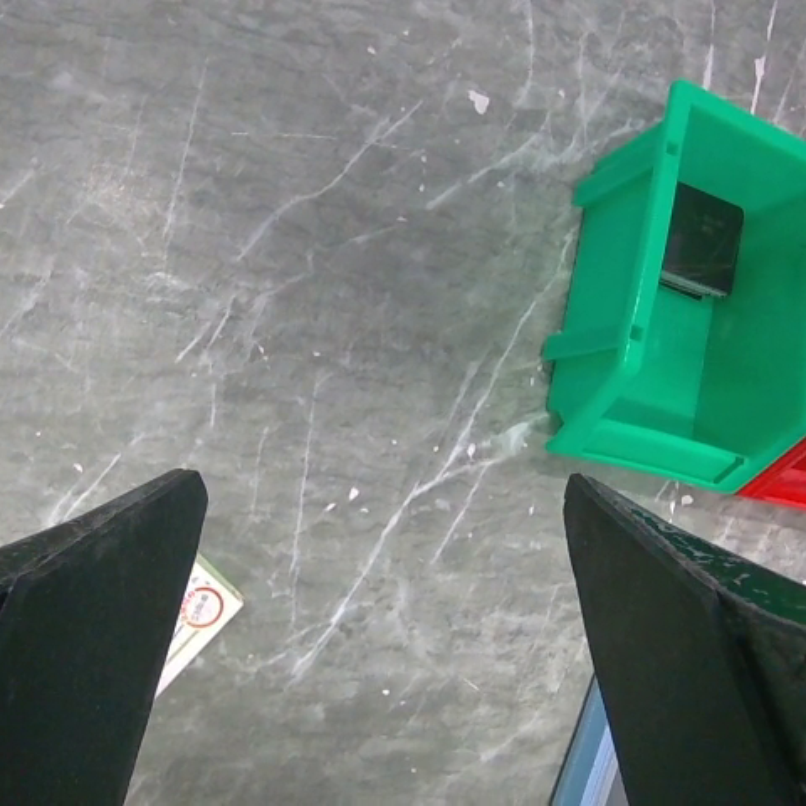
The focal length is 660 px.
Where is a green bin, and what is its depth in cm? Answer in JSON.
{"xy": [684, 387], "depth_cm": 39.2}
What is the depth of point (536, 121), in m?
0.370
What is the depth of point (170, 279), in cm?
30.5
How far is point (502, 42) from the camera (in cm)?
36.4
